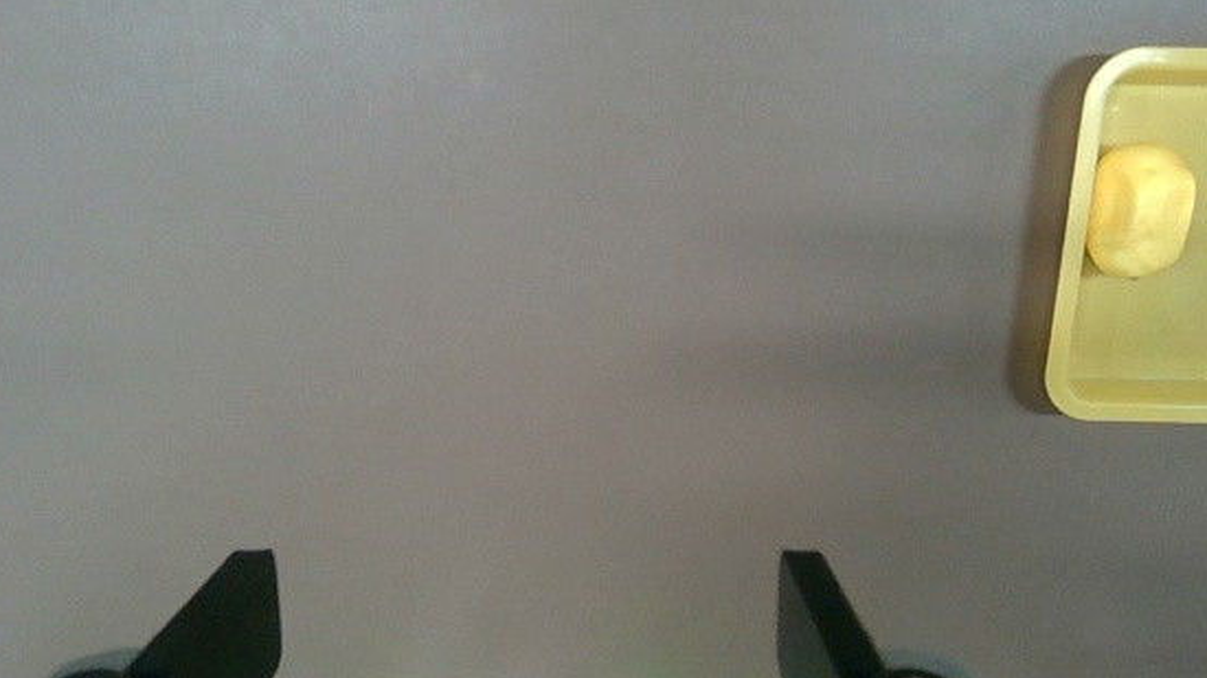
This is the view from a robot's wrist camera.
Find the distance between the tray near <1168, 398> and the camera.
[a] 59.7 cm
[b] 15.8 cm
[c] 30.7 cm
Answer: a
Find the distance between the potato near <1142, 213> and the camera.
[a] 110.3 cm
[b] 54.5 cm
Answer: b
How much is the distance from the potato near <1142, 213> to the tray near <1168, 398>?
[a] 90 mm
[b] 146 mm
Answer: b
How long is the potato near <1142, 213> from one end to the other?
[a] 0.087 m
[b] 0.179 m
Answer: a
